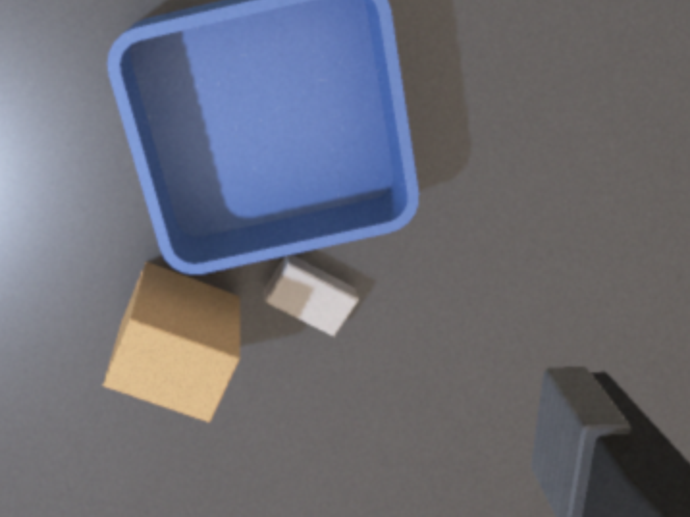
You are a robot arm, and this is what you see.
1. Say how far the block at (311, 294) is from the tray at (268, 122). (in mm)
They're about 105 millimeters apart.
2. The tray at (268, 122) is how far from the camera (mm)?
453 millimeters, roughly.
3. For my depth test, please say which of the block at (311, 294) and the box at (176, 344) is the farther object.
That's the block.
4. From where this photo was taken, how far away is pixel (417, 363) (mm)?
Close to 529 millimeters.
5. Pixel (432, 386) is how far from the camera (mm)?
It's 538 millimeters away.
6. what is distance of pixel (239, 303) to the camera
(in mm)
Approximately 497 millimeters.
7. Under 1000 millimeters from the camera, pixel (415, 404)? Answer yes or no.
Yes.
